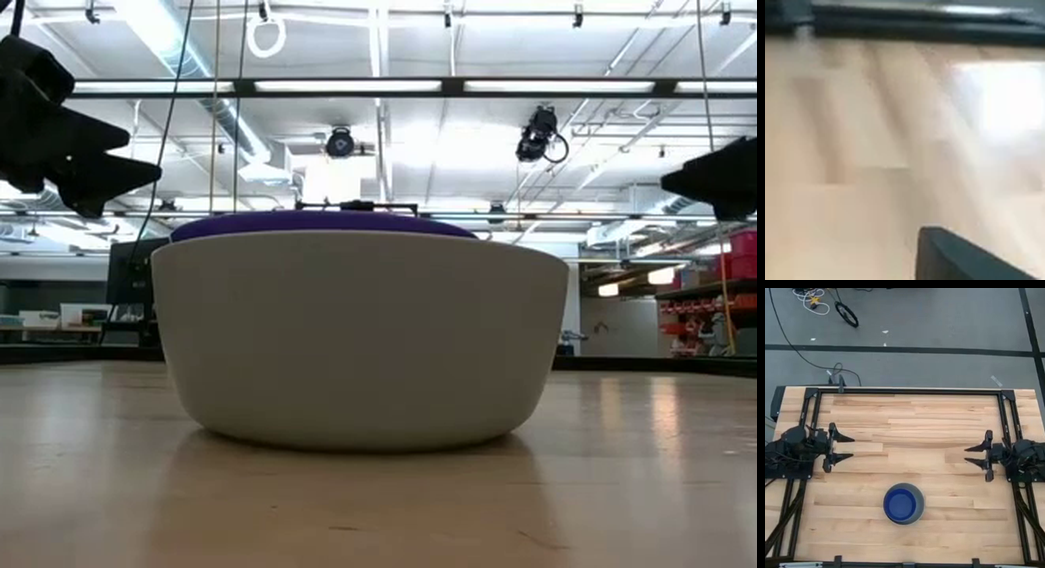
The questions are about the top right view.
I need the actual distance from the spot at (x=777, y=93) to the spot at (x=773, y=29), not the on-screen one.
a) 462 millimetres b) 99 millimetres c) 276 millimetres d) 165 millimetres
d) 165 millimetres
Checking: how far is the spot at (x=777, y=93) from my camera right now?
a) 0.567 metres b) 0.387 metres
a) 0.567 metres
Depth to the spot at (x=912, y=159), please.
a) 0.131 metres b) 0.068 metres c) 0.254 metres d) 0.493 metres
d) 0.493 metres
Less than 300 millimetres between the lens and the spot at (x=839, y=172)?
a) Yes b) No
b) No
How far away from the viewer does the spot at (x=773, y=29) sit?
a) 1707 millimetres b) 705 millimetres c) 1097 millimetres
b) 705 millimetres
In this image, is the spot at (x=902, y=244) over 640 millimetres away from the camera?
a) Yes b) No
b) No
